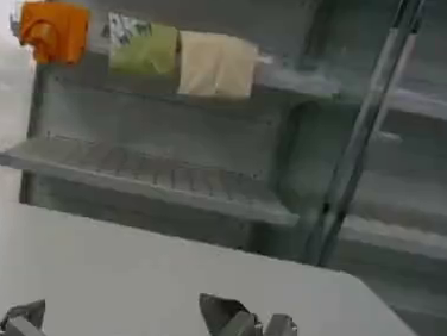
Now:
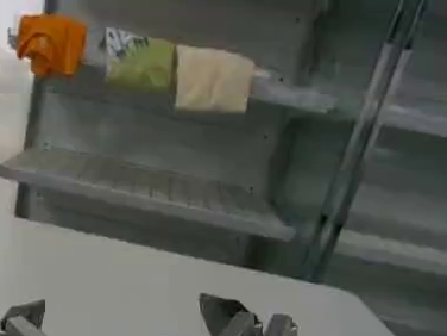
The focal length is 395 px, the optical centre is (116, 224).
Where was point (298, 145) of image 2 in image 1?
[303, 132]
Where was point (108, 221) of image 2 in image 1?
[112, 209]
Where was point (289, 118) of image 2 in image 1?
[293, 104]
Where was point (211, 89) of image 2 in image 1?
[214, 76]
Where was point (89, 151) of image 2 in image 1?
[92, 140]
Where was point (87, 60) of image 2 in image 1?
[90, 46]
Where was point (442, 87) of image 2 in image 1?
out of view
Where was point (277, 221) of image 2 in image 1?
[281, 208]
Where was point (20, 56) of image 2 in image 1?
[23, 43]
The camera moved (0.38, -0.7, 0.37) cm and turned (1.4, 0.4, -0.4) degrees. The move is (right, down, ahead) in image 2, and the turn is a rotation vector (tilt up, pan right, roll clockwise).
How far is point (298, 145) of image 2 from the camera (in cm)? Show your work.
In image 1: (303, 132)
Lens distortion: small
Without the rotation = (303, 132) rotated by (-1.4, -0.4, 0.4) degrees = (299, 144)
Disparity in x = 299 - 298 = 1 px, too small to triangulate
Estimated depth ≈ 135.7 cm
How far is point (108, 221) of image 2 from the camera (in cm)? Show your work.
In image 1: (112, 209)
Lens distortion: small
Without the rotation = (112, 209) rotated by (-1.4, -0.4, 0.4) degrees = (109, 219)
Disparity in y = 219 - 221 = -2 px, too small to triangulate
Estimated depth ≈ 154.4 cm
